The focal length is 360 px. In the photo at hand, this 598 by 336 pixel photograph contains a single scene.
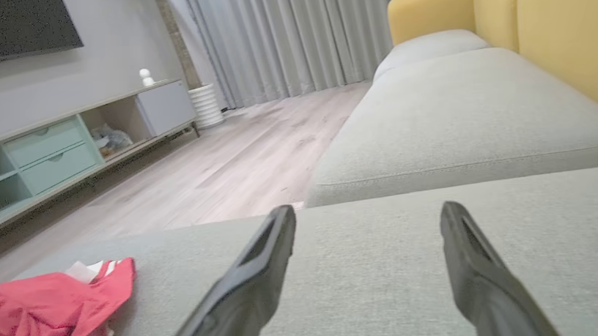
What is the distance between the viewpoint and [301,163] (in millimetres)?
1814

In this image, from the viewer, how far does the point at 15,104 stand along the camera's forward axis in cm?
234.6

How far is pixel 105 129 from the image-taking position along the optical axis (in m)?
2.72

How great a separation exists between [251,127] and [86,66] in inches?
46.36

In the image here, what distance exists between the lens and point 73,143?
2.28 metres

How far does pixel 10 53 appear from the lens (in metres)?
2.30

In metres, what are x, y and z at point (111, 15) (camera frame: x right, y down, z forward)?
(-1.425, -1.173, 3.100)

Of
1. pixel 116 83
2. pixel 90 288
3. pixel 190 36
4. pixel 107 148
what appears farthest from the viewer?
pixel 190 36

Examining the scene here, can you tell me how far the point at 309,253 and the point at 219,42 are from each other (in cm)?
401.0

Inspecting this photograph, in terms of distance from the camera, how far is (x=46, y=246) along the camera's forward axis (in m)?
1.82

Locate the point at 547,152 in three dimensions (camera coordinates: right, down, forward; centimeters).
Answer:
(36.5, -2.4, 48.1)

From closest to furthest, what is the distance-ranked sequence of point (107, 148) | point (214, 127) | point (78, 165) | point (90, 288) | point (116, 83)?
point (90, 288) < point (78, 165) < point (107, 148) < point (116, 83) < point (214, 127)

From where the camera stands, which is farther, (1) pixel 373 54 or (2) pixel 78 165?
(1) pixel 373 54

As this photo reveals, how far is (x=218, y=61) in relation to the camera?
4103 millimetres

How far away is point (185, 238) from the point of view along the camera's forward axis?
19.36 inches

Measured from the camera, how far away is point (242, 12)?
3.81m

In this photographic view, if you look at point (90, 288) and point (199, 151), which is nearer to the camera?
point (90, 288)

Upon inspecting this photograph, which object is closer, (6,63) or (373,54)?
(6,63)

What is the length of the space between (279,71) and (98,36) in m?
1.59

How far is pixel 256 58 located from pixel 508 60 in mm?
3221

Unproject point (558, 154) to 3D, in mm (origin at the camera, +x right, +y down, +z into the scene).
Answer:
(377, -22, 474)

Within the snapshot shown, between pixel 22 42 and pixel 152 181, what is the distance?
3.571 feet

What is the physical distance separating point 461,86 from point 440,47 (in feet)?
3.60
